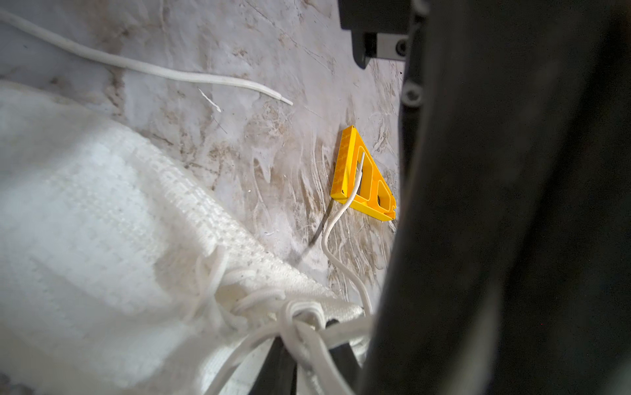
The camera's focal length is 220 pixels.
point (308, 313) depth: 97 millimetres
point (142, 68)/point (248, 342) closer to camera: point (248, 342)
point (286, 324) observed depth: 80 millimetres
